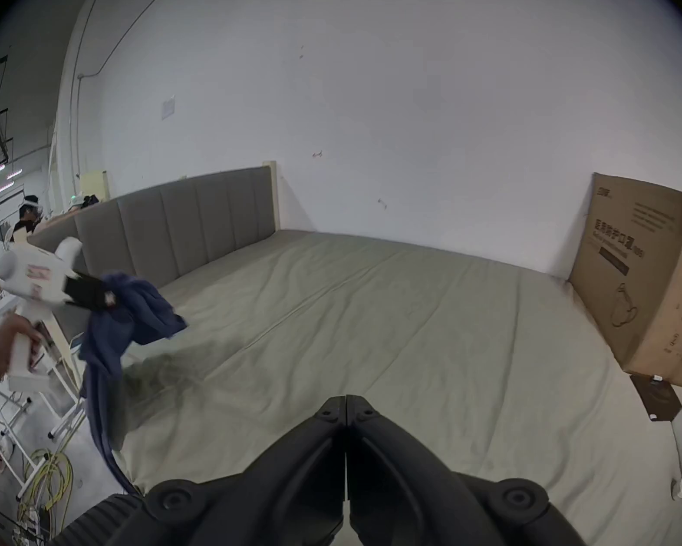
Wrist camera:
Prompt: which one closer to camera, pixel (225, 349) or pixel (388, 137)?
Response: pixel (225, 349)

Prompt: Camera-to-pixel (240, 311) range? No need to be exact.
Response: about 60 centimeters

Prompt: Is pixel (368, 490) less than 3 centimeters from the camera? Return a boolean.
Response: false

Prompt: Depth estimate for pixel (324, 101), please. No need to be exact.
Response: about 99 centimeters

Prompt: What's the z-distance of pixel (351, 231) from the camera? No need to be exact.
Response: about 121 centimeters

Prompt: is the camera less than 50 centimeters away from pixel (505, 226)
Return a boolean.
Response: false

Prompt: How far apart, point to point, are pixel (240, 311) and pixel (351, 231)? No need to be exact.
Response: about 75 centimeters

